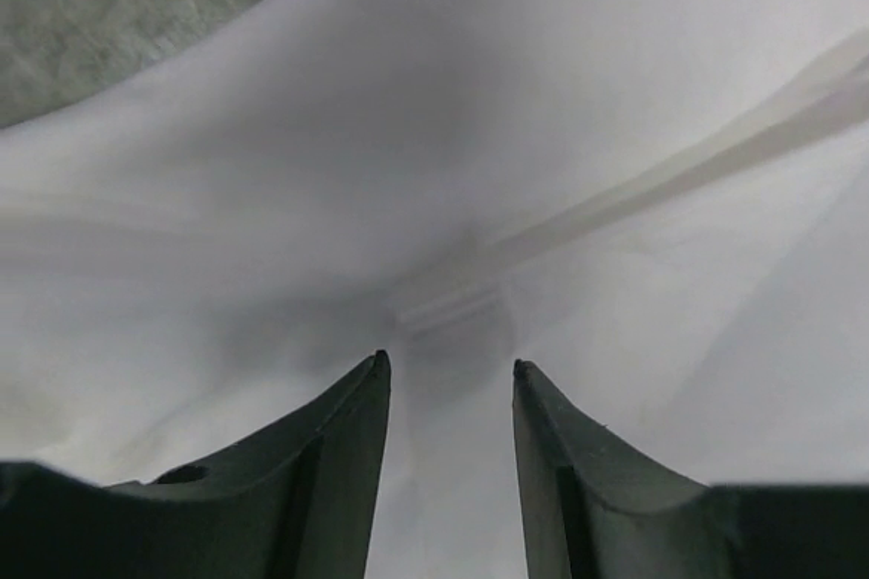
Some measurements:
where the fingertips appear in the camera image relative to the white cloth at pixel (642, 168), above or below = below
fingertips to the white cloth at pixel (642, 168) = 3in
